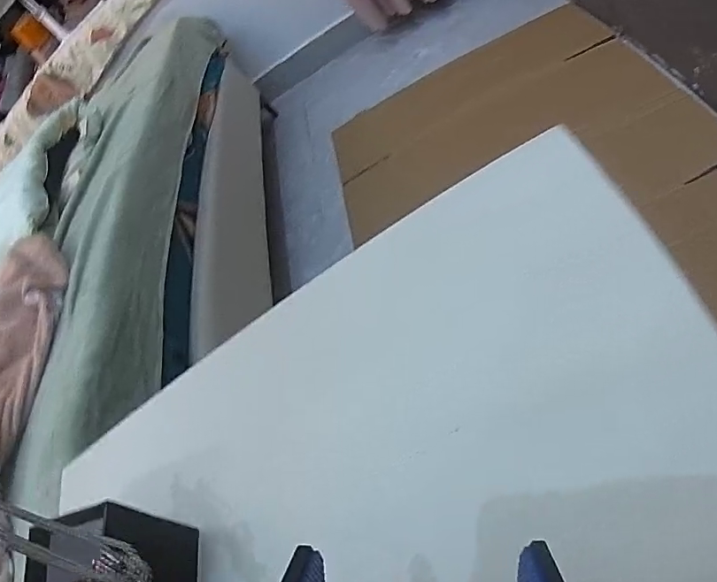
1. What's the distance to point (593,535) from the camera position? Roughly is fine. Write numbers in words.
Fifteen centimetres.
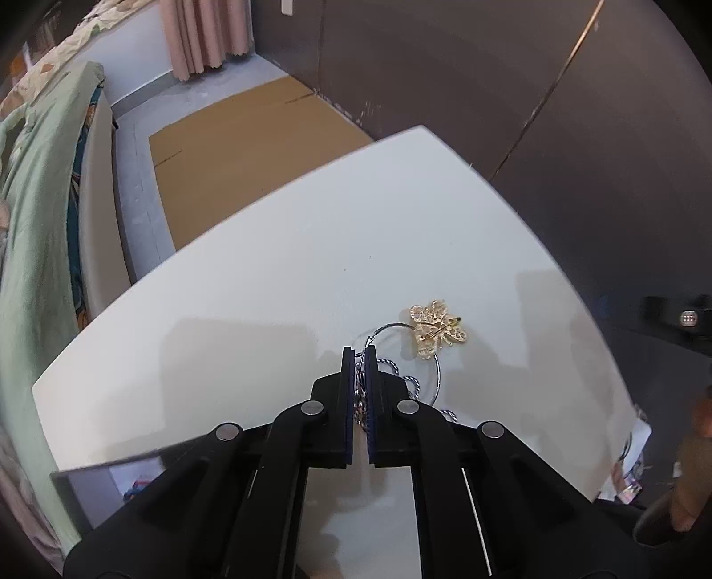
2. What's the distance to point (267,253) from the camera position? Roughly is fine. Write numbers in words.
Sixteen centimetres.
